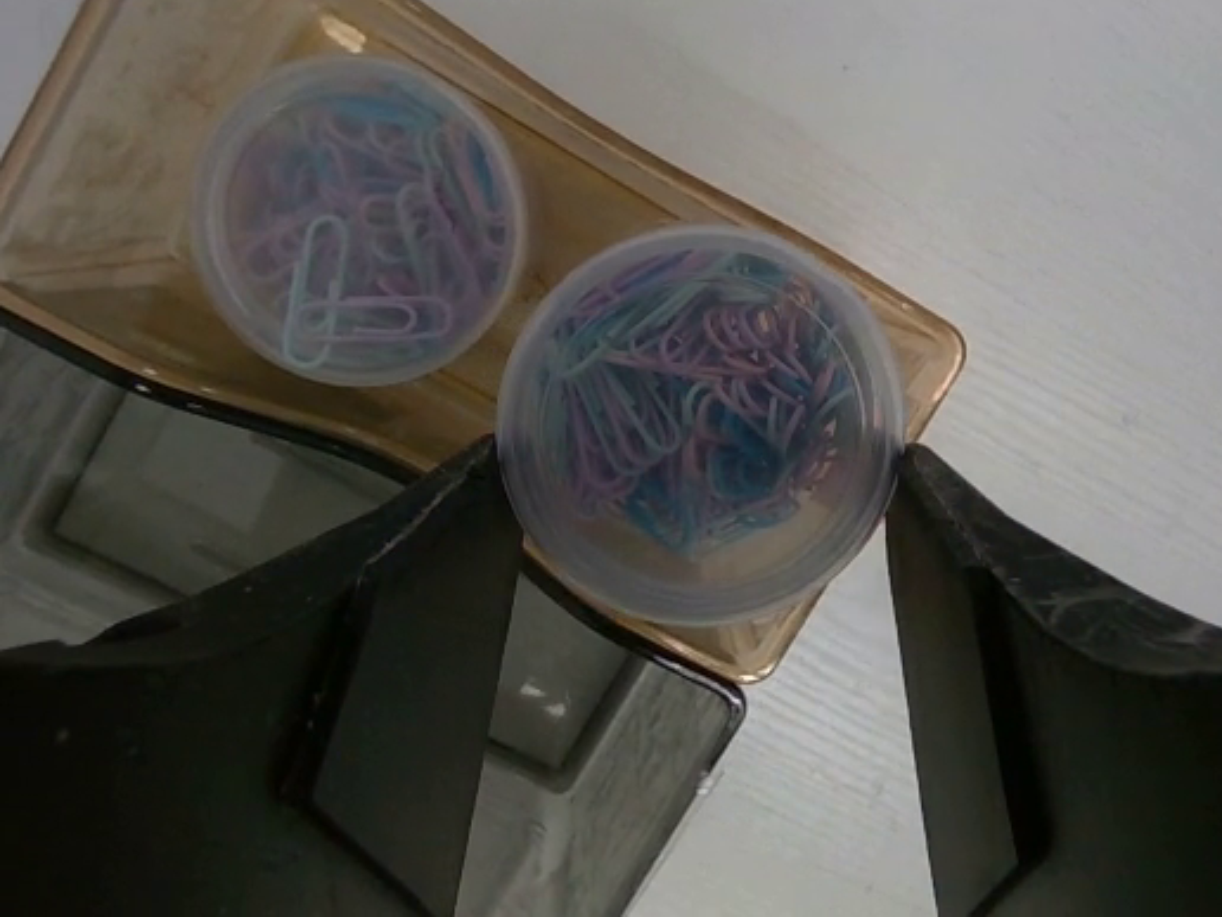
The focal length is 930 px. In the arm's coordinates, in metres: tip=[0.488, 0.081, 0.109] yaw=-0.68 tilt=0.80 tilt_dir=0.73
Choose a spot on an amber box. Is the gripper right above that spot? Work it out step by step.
Amber box: pixel (143, 29)
Where the gripper would land: (706, 462)
Error right in the image ≈ -0.093 m
Error up in the image ≈ 0.072 m
Image right, in the arm's axes = (cos(yaw), sin(yaw)) = (cos(-0.68), sin(-0.68)) = (0.778, -0.629)
Image up, in the arm's axes = (-sin(yaw), cos(yaw)) = (0.629, 0.778)
Move = error right · image right + error up · image up = -0.093 · (0.778, -0.629) + 0.072 · (0.629, 0.778) = (-0.027, 0.115) m
Goal = tip + move = (0.488, 0.081) + (-0.027, 0.115) = (0.461, 0.196) m
Length of the move = √((-0.027)² + 0.115²) = 0.118 m
Lined up (within 0.02 m)? 0.118 ≥ 0.02, so no
